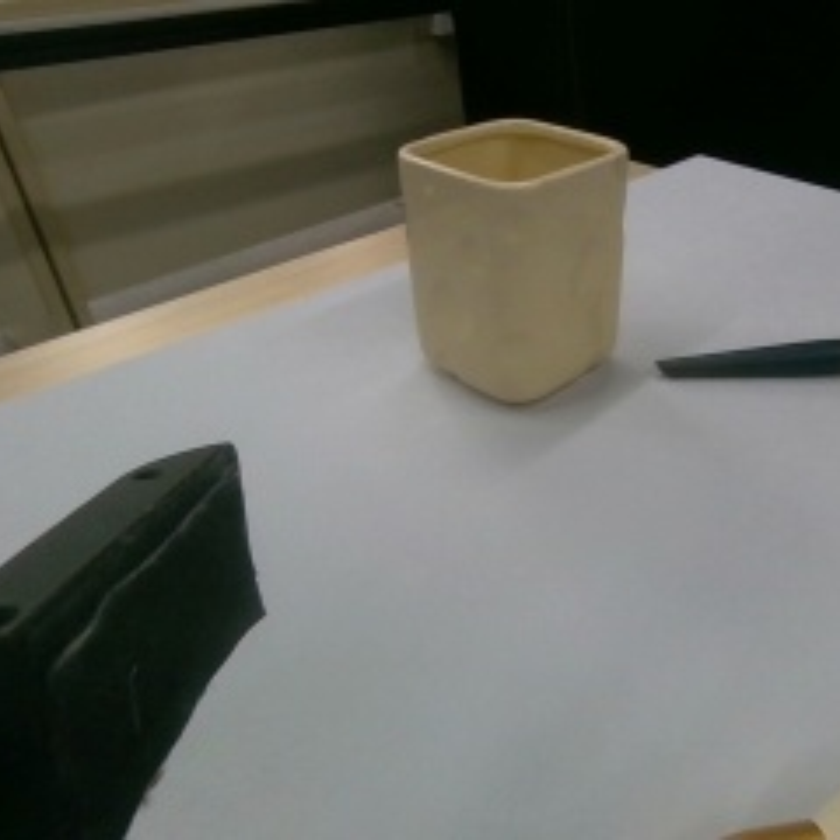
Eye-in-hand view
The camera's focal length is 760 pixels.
Determine whether the cup near x=523, y=313 is narrower than 6 cm. Return JSON. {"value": false}
How long does the cup near x=523, y=313 measure from end to end in cm? Return JSON. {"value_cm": 13.7}
